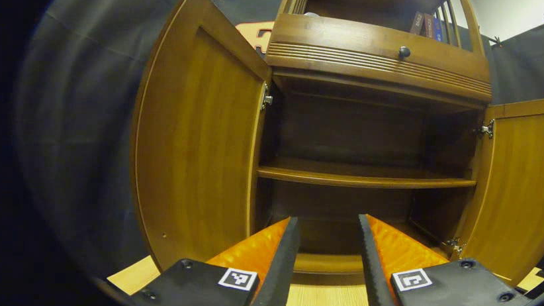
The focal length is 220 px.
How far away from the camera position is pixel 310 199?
2.592ft

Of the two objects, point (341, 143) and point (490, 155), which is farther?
point (341, 143)

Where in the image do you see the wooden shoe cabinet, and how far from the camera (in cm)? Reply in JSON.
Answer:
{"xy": [370, 146], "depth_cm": 70.9}

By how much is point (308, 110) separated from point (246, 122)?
1.451ft

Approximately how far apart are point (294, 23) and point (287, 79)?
146 mm

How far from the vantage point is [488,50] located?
64.0 cm

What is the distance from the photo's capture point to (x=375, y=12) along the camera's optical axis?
2.091 feet

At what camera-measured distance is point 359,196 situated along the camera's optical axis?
29.28 inches

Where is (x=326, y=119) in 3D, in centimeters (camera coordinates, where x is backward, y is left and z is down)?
(-73.2, -19.5, -13.6)

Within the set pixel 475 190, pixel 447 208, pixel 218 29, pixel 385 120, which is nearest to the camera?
pixel 218 29

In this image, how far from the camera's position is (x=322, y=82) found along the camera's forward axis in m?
0.41

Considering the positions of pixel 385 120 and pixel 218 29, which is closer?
pixel 218 29

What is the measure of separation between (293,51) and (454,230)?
26.74 inches

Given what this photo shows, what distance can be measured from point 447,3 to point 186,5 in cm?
94.6

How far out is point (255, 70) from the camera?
338mm

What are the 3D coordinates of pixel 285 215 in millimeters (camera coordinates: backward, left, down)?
(-829, -42, 288)

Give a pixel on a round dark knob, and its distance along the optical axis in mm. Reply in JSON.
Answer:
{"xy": [404, 52], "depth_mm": 327}

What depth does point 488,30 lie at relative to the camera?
826 millimetres

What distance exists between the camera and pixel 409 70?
33.8 centimetres
